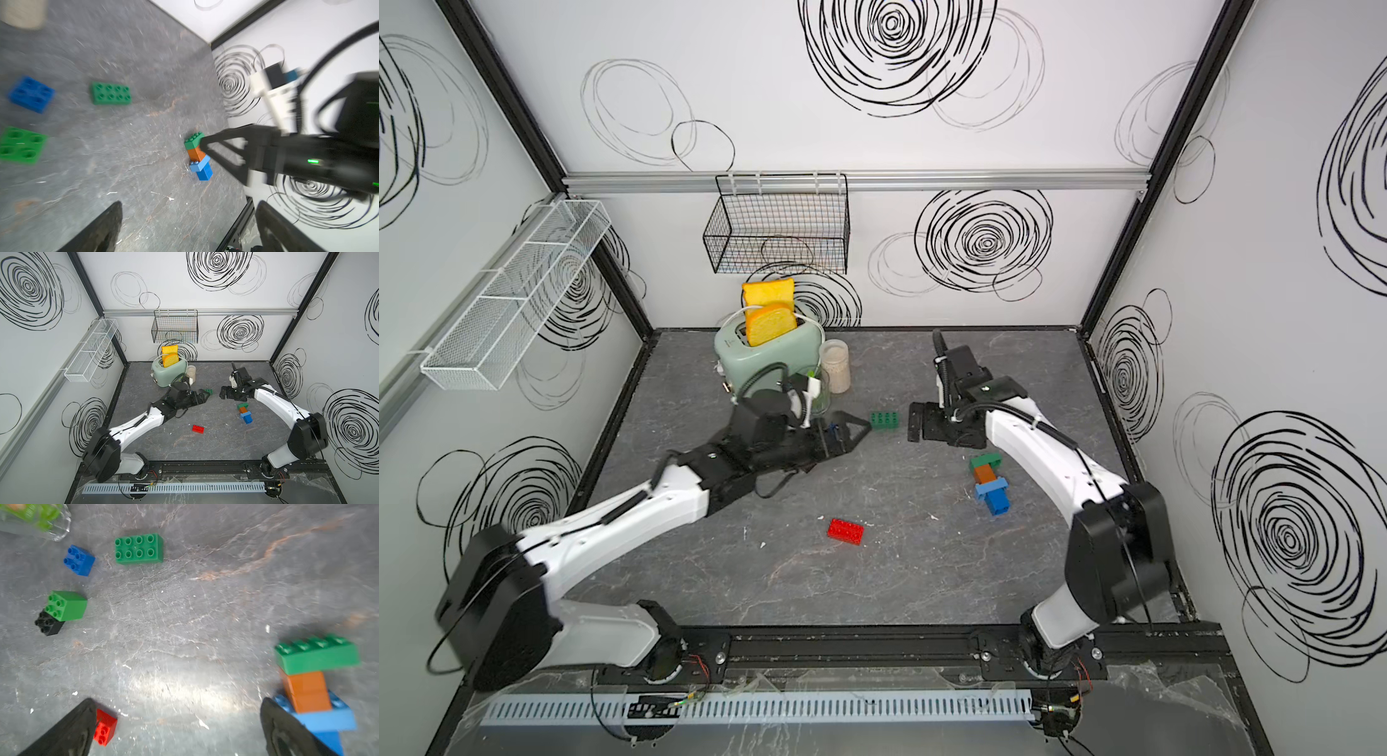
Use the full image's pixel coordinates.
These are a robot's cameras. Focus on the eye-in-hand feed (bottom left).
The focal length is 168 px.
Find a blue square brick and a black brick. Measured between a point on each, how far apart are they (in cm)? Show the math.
Blue square brick: pixel (79, 560), depth ≈ 25.1 cm
Black brick: pixel (49, 623), depth ≈ 26.7 cm
Difference in the image plane ≈ 10.6 cm
Depth difference = 26.7 - 25.1 = 1.6 cm
Distance = sqrt(difference in the image plane^2 + depth difference^2) = sqrt(10.6^2 + 1.6^2) = 10.7 cm
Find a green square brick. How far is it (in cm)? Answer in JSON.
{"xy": [66, 605], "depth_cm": 24.1}
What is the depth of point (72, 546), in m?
0.253
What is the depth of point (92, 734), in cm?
9.2
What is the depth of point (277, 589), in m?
0.201
